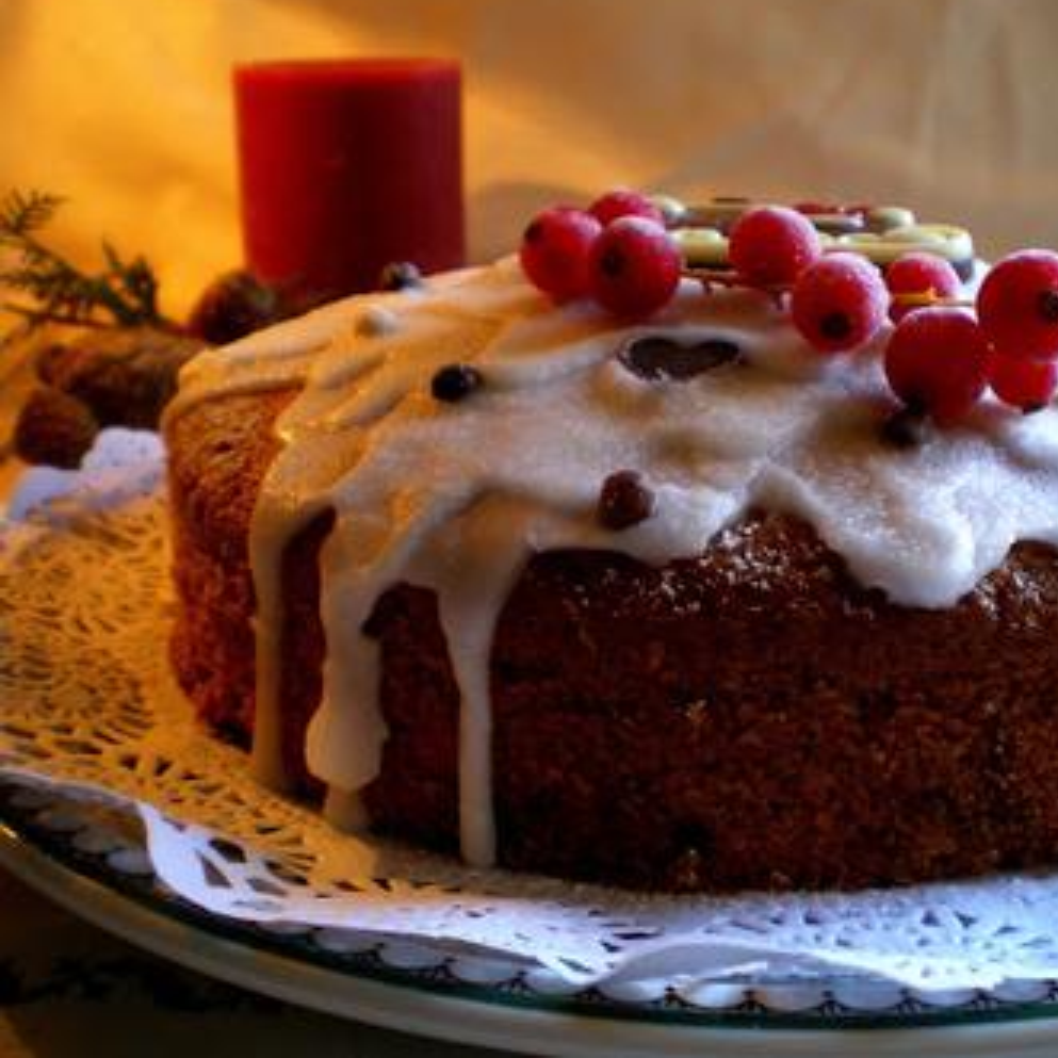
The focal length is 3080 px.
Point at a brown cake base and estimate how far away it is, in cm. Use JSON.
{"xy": [727, 701], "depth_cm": 57.4}
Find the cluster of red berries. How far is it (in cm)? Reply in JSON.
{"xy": [835, 295], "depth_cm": 60.6}
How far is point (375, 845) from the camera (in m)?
0.590
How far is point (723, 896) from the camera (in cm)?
57.8
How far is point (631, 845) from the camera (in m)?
0.582
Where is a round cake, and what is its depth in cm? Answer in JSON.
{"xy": [752, 586], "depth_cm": 56.9}
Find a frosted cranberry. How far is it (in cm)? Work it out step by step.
Location: (938, 362)
Opposite edges: (931, 308), (944, 423)
Apparent size = sqrt((944 - 931)^2 + (423 - 308)^2) = 116 px
True size ≈ 2.2 cm
Depth = focal length * true size / apparent size = 3080 * 2.2 / 116 = 58.4 cm
